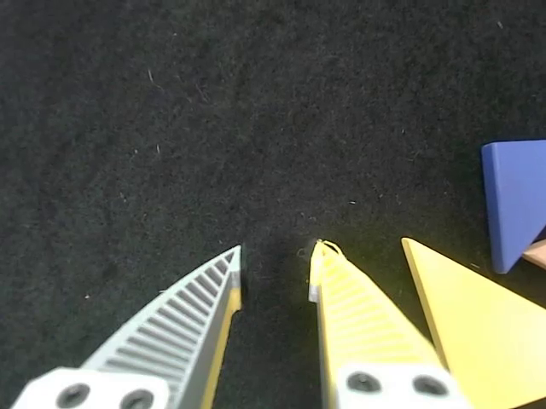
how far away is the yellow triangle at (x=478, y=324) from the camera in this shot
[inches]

5.4

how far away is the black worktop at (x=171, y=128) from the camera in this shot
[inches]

5.7

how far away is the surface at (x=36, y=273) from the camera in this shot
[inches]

5.5

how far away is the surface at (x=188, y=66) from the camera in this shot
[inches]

5.7

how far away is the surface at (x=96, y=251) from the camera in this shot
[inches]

5.6

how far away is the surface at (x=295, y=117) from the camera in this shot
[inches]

5.8

